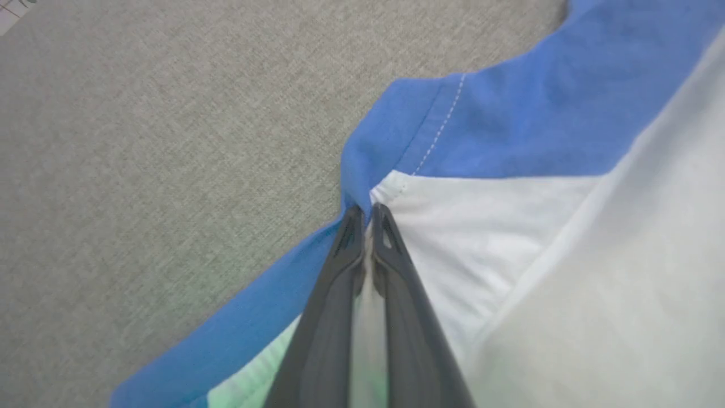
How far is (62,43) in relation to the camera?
0.120m

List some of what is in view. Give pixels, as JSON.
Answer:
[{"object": "blue neckband", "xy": [408, 135]}]
